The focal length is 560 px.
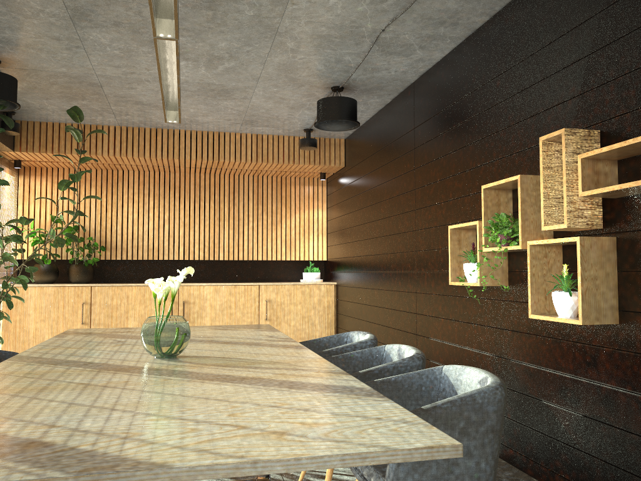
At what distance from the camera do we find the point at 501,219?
3.79 m

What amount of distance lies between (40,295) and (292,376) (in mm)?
6492

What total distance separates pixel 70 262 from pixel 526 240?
23.0ft

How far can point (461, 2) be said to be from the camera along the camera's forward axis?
4.25 metres

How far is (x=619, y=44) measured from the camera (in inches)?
124

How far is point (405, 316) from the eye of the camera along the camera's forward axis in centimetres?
614

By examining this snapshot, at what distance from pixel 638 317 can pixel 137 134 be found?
678 centimetres

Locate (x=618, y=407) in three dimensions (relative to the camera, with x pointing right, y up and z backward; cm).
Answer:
(168, -94, -312)

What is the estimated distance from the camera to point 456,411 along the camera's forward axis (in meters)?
2.44

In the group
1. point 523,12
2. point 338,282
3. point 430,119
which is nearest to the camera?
point 523,12

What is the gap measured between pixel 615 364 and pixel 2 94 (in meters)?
5.54

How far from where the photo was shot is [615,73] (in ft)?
10.4

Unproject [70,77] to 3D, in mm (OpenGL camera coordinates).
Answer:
(-2649, 1721, -5881)

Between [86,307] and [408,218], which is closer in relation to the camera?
[408,218]

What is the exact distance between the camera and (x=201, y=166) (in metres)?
8.56

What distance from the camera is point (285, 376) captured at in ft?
8.93

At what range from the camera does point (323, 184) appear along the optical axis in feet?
31.6

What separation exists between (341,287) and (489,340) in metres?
4.35

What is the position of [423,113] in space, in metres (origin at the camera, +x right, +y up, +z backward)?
(1.07, 1.32, -5.75)

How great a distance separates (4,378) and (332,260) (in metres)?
6.78

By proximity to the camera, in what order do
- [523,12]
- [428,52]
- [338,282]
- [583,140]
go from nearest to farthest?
[583,140] → [523,12] → [428,52] → [338,282]

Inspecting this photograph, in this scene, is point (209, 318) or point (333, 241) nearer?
point (209, 318)

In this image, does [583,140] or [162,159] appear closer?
[583,140]
